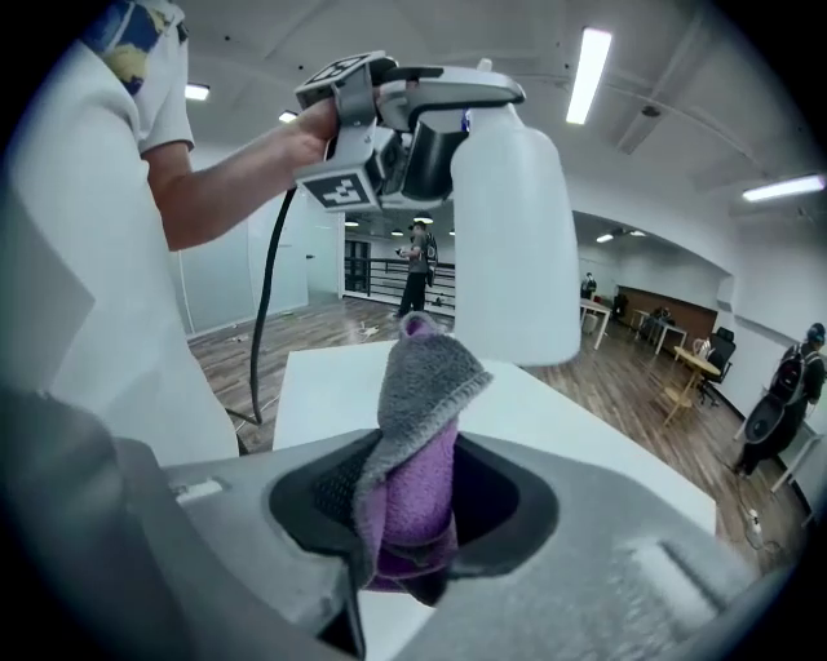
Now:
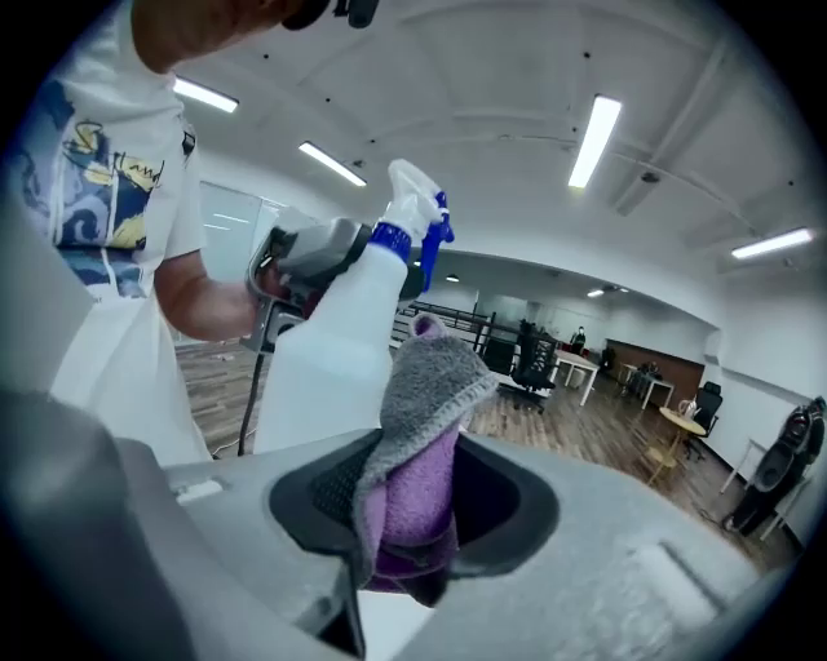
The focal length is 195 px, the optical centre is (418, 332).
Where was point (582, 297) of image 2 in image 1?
[590, 243]
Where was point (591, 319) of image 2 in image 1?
[601, 265]
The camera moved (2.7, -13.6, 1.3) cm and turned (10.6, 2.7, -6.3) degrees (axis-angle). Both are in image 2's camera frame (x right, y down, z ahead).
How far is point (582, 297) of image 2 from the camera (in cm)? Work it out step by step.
In image 1: (590, 243)
Lens distortion: too large to triangulate
Estimated depth ~ 429.1 cm
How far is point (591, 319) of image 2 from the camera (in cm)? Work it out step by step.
In image 1: (601, 265)
Lens distortion: too large to triangulate
Estimated depth ~ 429.1 cm
